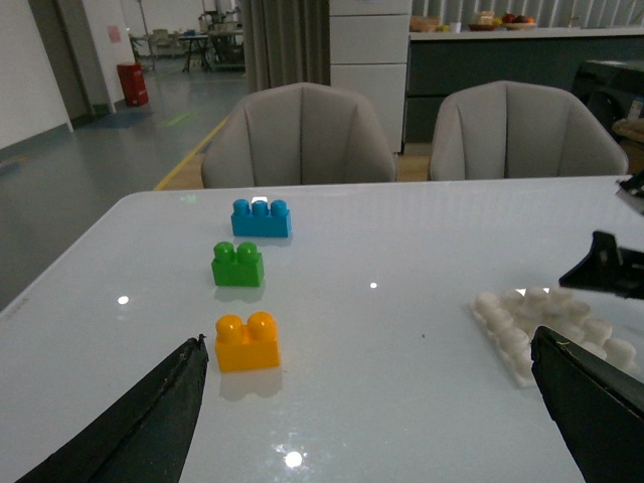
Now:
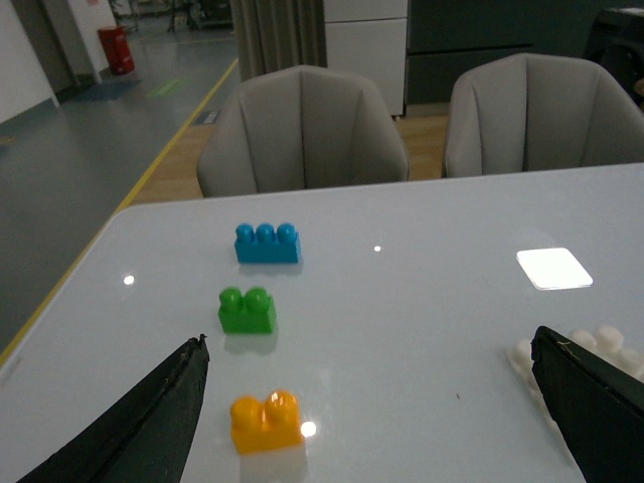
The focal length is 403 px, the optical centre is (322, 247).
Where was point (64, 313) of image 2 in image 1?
[69, 269]
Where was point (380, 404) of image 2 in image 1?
[353, 340]
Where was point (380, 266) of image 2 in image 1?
[363, 241]
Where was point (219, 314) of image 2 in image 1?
[213, 265]
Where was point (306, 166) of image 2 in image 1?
[303, 171]
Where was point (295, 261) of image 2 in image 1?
[285, 235]
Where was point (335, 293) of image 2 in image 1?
[320, 260]
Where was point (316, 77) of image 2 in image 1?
[316, 93]
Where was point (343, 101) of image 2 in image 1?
[339, 113]
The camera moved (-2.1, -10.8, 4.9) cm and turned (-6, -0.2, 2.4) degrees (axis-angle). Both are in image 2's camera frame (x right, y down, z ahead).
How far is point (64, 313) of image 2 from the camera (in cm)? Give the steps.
Match in image 1: (69, 269)
Lens distortion: small
Corrected for the turn = (69, 269) rotated by (6, 0.2, -2.4) degrees = (72, 237)
Parallax in y = 237 - 313 = -76 px
Pixels from centre = 237 - 247 = -10 px
Depth = (focal length * move down - pixels from centre * move ahead) / parallax = (403 * (-10.8) - (-10) * 4.9) / (-76) = (-4352.4 - (-49)) / (-76) = -4303.4 / (-76) = 56.6 cm
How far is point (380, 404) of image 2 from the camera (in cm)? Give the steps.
Match in image 1: (353, 340)
Lens distortion: small
Corrected for the turn = (353, 340) rotated by (6, 0.2, -2.4) degrees = (357, 295)
Parallax in y = 295 - 404 = -109 px
Pixels from centre = 295 - 247 = 48 px
Depth = (focal length * move down - pixels from centre * move ahead) / parallax = (403 * (-10.8) - 48 * 4.9) / (-109) = (-4352.4 - 235.2) / (-109) = -4587.6 / (-109) = 42.1 cm
